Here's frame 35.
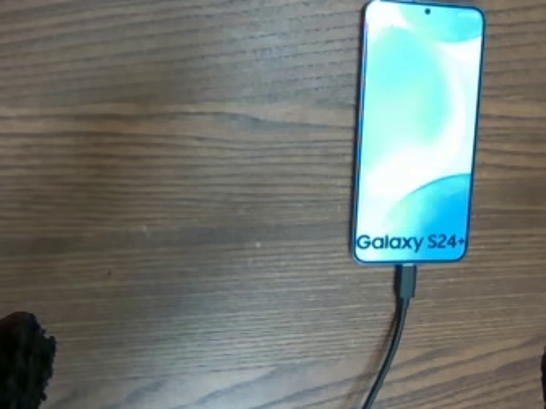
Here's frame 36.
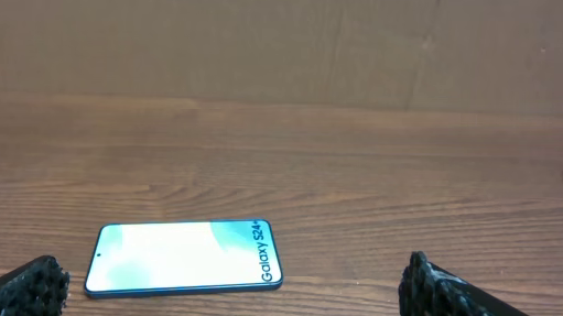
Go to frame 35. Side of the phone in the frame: right.
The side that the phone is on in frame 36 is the left.
